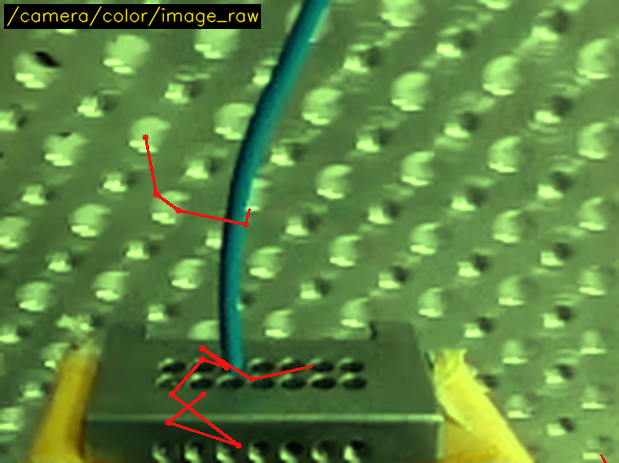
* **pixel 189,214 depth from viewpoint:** 23 cm
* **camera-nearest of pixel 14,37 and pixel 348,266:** pixel 14,37
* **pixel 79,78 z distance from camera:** 21 cm
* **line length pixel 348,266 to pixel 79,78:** 8 cm
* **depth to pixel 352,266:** 24 cm
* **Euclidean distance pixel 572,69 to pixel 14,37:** 12 cm
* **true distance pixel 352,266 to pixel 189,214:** 4 cm
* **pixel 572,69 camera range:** 22 cm
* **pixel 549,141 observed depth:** 23 cm
